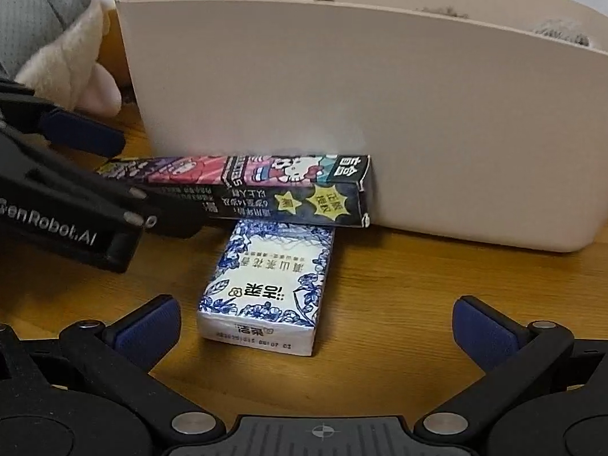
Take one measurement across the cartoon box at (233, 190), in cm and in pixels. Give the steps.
Actual span ≈ 3.0 cm
Opposite edges: (233, 156), (233, 218)
Span in the image = 218 - 156 = 62 px
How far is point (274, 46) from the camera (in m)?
0.164
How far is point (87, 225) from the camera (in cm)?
12.9
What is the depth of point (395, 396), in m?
0.152
